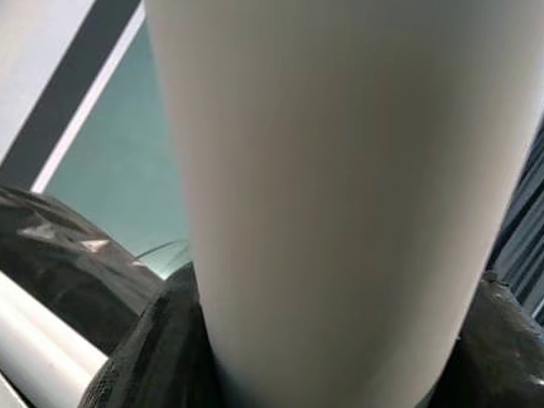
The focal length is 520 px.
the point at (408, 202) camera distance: 5 cm
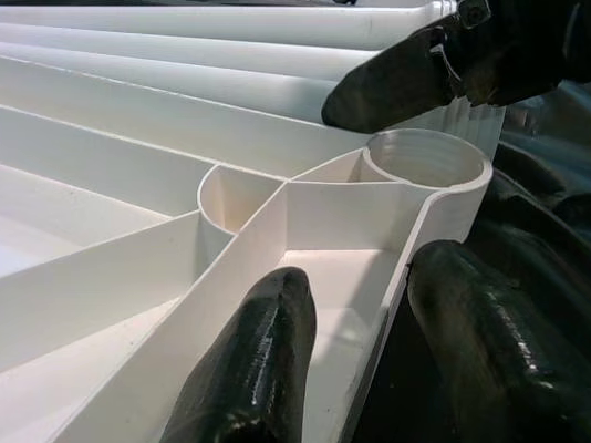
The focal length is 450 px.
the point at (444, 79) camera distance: 18 cm
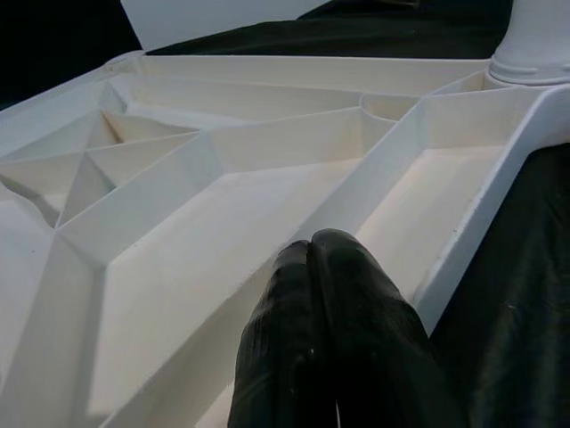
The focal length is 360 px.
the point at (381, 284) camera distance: 7 cm
